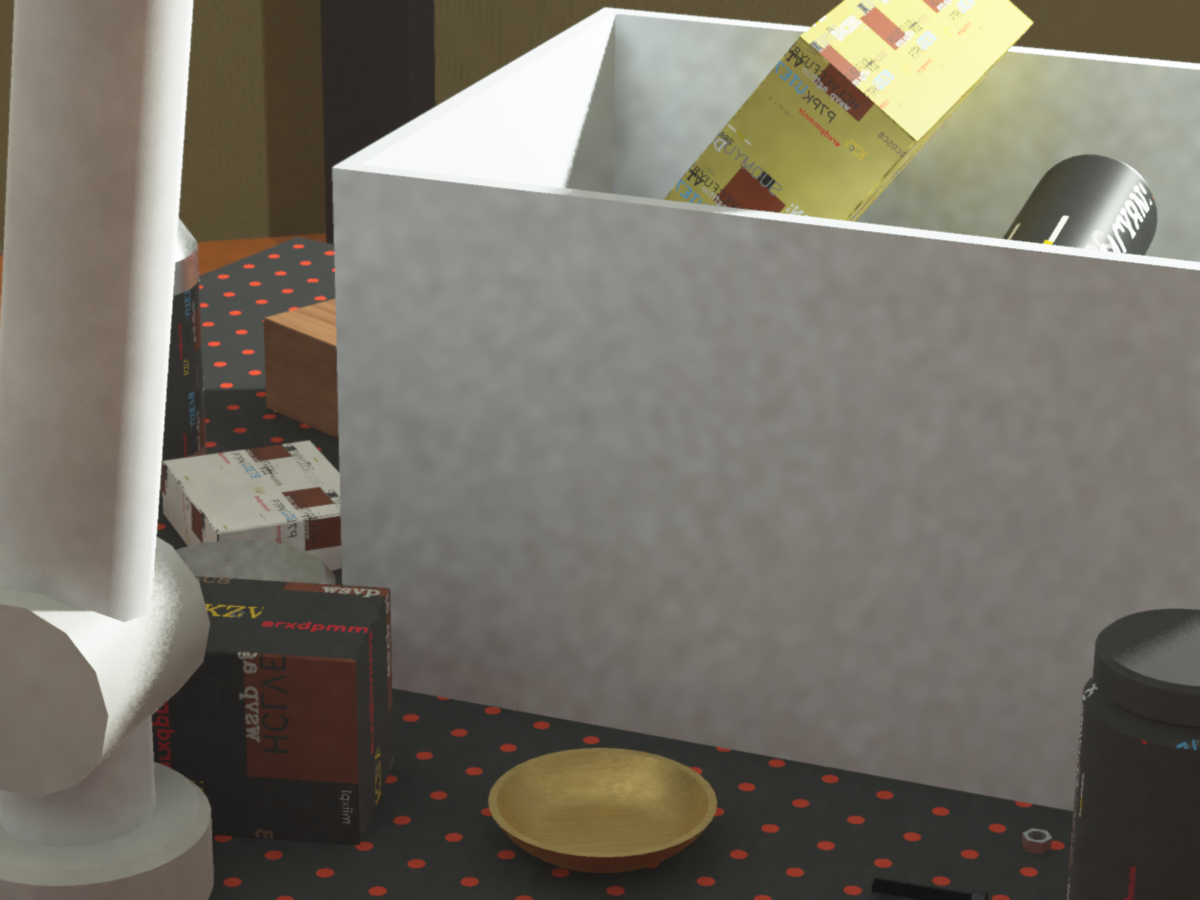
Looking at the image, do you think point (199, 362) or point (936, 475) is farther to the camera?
point (199, 362)

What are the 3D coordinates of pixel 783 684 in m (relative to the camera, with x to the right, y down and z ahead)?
(0.072, 0.091, 1.141)

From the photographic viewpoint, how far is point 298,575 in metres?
1.227

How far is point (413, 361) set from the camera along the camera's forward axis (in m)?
1.151

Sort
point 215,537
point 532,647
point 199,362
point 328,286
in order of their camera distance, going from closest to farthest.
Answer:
point 532,647
point 215,537
point 199,362
point 328,286

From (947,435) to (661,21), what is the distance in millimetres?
371

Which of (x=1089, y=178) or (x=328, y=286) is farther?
(x=328, y=286)

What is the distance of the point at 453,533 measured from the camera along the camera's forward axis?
46.13 inches

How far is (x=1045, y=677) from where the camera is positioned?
1100 mm

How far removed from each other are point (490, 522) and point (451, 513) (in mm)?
17

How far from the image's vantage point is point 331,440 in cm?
146.9

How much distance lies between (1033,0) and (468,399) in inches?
144.57

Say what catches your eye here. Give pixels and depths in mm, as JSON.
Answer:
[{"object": "bowl", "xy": [602, 808], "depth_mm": 1105}, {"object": "bolt", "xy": [923, 891], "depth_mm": 1045}]

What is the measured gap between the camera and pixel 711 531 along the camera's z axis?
44.48 inches

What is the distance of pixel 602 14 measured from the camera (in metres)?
1.383

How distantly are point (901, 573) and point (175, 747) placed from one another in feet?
0.916

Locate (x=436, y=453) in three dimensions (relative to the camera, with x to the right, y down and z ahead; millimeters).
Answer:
(-65, 1, 1162)

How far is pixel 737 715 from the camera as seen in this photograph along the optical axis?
1154 millimetres
